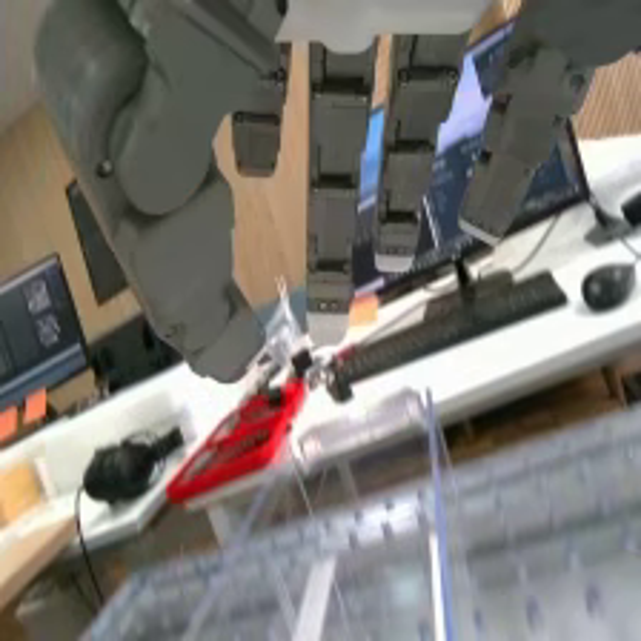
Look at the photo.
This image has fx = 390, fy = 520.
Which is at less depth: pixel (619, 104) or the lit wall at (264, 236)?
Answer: Pixel (619, 104) is nearer the lens.
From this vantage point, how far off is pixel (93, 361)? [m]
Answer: 1.15 m.
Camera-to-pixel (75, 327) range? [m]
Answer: About 1.28 m.
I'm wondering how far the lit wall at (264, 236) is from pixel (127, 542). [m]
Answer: That's roughly 2.16 m.
